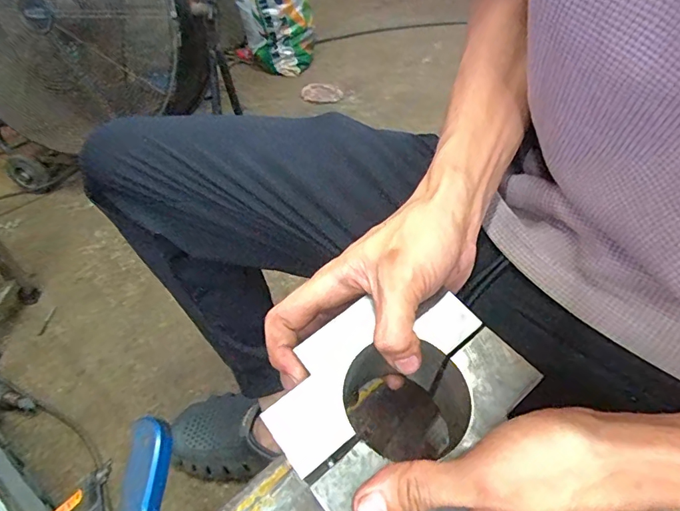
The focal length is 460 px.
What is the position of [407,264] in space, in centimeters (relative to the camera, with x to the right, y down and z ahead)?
(3.5, 0.5, 24.2)

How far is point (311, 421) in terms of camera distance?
0.23 meters

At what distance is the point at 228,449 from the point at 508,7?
644mm

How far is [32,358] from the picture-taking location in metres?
0.86

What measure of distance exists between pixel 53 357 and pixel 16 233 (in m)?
0.47

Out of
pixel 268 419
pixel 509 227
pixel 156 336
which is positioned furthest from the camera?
pixel 156 336

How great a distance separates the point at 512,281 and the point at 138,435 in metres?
0.38

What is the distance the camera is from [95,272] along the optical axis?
3.369 ft

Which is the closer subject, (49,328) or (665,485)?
(665,485)

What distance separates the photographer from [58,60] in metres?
1.15

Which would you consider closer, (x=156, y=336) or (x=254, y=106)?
(x=156, y=336)

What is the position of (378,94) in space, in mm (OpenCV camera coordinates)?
(130, -540, 1539)

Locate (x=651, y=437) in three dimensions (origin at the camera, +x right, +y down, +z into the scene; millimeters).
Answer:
(126, 74, 188)

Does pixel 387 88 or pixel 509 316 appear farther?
pixel 387 88

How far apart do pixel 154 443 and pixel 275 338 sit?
0.26m

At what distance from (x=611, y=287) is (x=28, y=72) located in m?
1.32

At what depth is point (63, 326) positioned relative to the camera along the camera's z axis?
0.92m

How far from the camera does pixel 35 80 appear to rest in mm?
1152

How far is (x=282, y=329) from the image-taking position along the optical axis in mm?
265

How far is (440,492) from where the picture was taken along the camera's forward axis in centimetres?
19.1

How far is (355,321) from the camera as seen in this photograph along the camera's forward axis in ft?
0.85

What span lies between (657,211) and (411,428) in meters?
0.25

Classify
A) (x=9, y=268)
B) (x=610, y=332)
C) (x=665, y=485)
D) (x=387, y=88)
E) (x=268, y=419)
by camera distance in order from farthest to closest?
1. (x=387, y=88)
2. (x=9, y=268)
3. (x=610, y=332)
4. (x=268, y=419)
5. (x=665, y=485)
